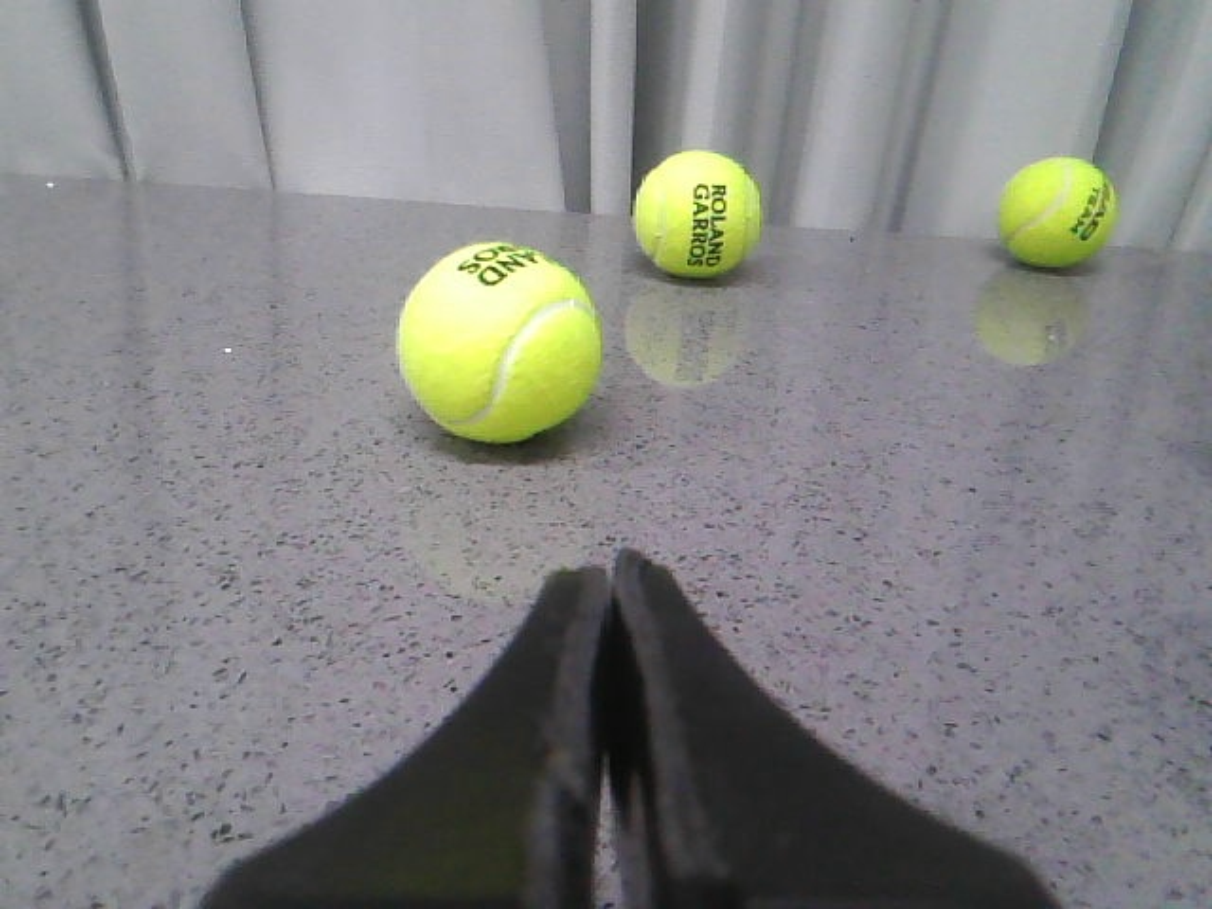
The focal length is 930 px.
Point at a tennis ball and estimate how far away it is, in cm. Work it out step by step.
Position in the image: (499, 336)
Edges: (398, 342), (601, 342)
Apparent span = 601 - 398 = 203 px
Actual span ~ 6.6 cm
Depth = focal length * actual span / apparent span = 930 * 6.6 / 203 = 30.2 cm
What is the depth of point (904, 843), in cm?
6.3
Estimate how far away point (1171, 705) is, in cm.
22.6
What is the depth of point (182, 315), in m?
0.419
